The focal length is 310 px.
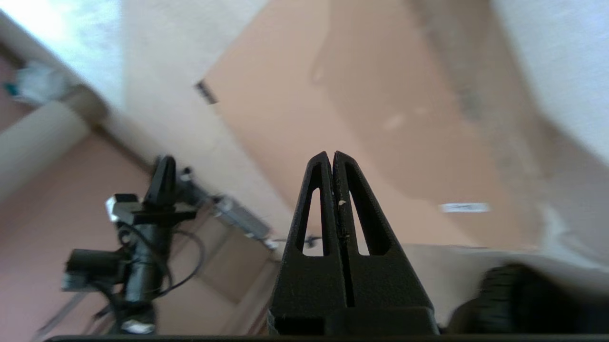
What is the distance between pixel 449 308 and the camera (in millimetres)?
754

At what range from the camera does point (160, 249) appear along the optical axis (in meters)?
0.468

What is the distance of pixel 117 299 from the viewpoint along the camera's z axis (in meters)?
0.447

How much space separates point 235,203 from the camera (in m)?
0.861
